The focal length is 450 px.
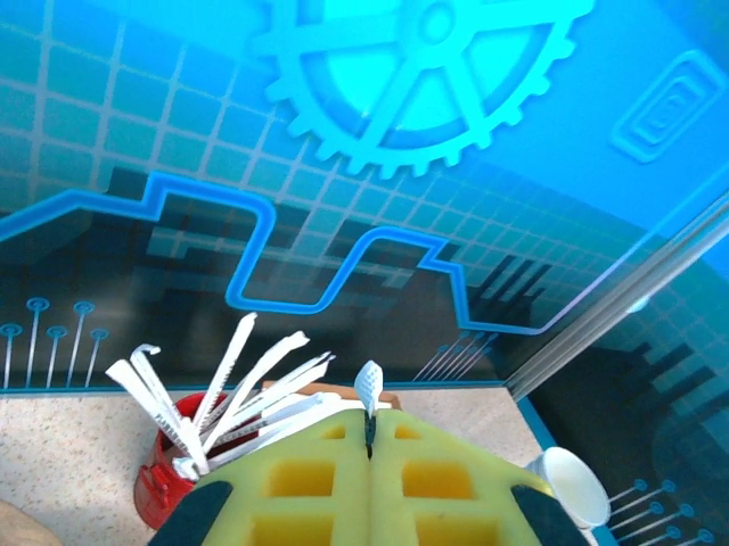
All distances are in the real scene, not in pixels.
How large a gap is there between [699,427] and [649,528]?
189mm

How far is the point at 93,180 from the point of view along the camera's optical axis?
0.346 meters

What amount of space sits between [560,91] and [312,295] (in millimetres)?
345

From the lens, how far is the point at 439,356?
0.761 m

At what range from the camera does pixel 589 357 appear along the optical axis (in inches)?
33.01

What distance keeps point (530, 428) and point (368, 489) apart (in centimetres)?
89.2

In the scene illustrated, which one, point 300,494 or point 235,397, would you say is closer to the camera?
point 300,494

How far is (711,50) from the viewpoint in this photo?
0.463 m

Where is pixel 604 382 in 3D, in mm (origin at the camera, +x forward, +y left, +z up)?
(811, -442, -204)

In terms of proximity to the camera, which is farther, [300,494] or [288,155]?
[288,155]

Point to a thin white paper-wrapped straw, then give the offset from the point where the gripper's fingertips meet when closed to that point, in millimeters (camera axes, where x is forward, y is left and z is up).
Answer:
[367, 385], offset (5, 1, 9)

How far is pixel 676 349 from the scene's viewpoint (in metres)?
0.726

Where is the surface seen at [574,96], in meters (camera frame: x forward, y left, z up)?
(0.447, -0.214, 0.179)

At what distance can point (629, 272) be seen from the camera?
0.770 metres

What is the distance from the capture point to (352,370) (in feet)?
2.276

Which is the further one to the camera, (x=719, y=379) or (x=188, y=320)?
(x=719, y=379)

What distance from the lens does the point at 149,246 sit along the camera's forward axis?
1.335 feet

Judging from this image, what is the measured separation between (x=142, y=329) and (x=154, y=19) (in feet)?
1.035
